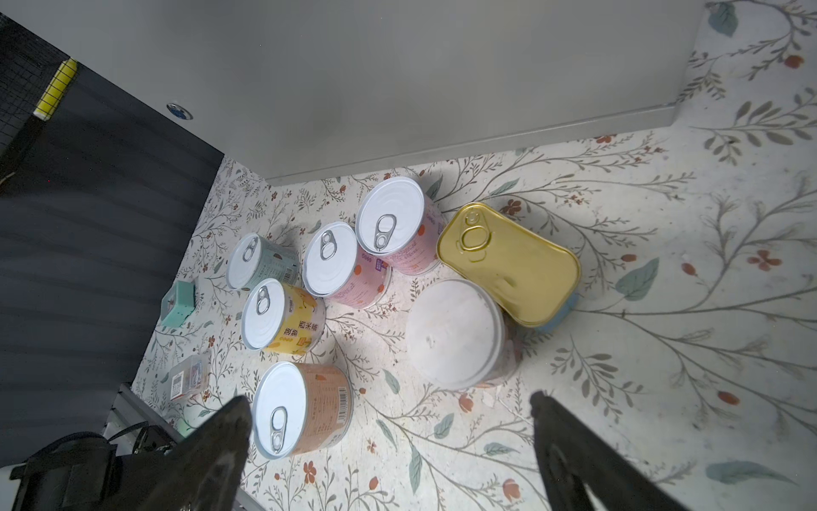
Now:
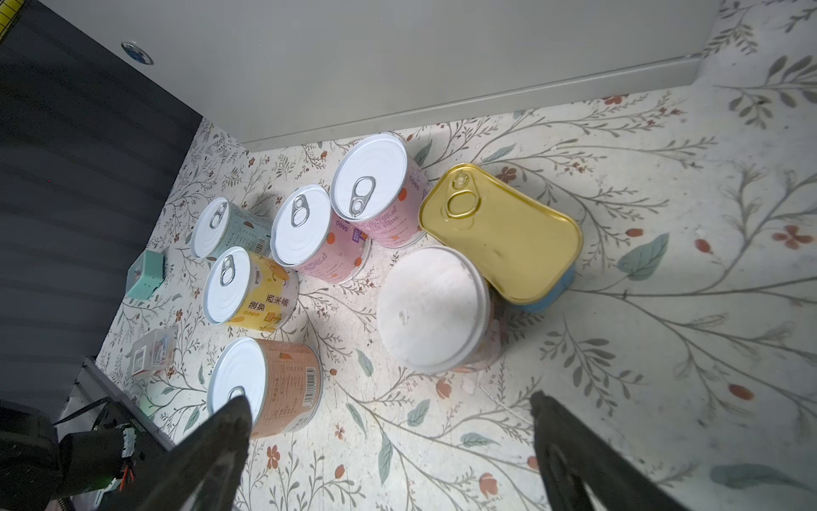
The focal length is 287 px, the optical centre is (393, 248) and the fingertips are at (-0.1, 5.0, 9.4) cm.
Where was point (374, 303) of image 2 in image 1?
[398, 327]
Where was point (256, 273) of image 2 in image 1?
[290, 302]
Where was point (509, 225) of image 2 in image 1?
[517, 257]
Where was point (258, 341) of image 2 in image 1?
[296, 365]
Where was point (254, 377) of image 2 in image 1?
[295, 398]
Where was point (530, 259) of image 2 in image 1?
[537, 287]
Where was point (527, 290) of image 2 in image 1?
[536, 314]
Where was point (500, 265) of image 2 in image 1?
[511, 293]
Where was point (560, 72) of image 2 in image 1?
[556, 117]
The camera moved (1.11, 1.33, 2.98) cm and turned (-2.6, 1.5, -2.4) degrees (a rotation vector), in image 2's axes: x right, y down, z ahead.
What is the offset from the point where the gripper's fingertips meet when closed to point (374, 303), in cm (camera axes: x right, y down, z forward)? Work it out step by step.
Same point in image 1: (398, 327)
Lens distortion: small
Without the rotation = (398, 327) rotated by (2.6, -1.5, 2.4) degrees = (387, 313)
Shift in x = 387 - 374 = 13 px
Pixels from centre = 387 - 393 = -6 px
Depth = (focal length * move right - pixels from centre * move ahead) / shift = (287 * 1.11 - (-6) * 2.98) / 13 = (318.57 - (-17.88)) / 13 = 336.45 / 13 = 25.9 cm
Right of the camera ~ -1.7 cm
Down from the camera ~ 4.7 cm
Offset = (right, down, depth) - fingertips = (-1.7, 4.7, 25.9) - (-0.1, 5.0, 9.4) = (-1.6, -0.3, 16.5) cm
Between the fingers? no
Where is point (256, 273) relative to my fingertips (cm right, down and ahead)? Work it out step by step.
Same point in image 1: (290, 302)
Lens distortion: small
Without the rotation = (290, 302) rotated by (2.6, -1.5, 2.4) degrees = (280, 285)
Shift in x = 280 - 256 = 24 px
Pixels from centre = 280 - 393 = -113 px
Depth = (focal length * move right - pixels from centre * move ahead) / shift = (287 * 1.11 - (-113) * 2.98) / 24 = (318.57 - (-336.74)) / 24 = 655.31 / 24 = 27.3 cm
Right of the camera ~ -13.0 cm
Down from the camera ~ 2.2 cm
Offset = (right, down, depth) - fingertips = (-13.0, 2.2, 27.3) - (-0.1, 5.0, 9.4) = (-12.9, -2.8, 17.9) cm
Between the fingers? no
